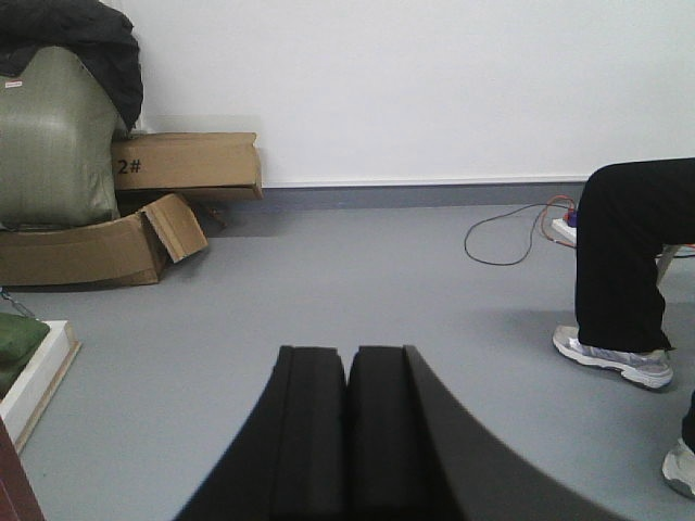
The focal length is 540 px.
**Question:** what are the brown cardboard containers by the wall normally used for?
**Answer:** They're normally used for packing, storing or shipping goods.

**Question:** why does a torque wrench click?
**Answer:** It clicks to signal that the set torque has been reached.

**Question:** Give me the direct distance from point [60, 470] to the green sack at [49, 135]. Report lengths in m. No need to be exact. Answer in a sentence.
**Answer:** Between point [60, 470] and the green sack at [49, 135], the distance is 0.9 m.

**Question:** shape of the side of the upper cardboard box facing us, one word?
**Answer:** rectangular

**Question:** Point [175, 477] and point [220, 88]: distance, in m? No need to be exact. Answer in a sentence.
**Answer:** In the real scene, point [175, 477] and point [220, 88] are separated by 1.4 m, point to point.

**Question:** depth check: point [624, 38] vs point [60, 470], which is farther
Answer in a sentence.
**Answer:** When point [624, 38] and point [60, 470] are compared by camera distance, the farther is point [624, 38].

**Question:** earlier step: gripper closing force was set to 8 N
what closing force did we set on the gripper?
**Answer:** 8 N

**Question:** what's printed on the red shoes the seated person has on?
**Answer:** the shoes are white/grey, not red

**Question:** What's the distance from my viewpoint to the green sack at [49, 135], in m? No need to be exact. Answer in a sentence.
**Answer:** From the viewpoint of this photo, the green sack at [49, 135] is 1.6 m away.

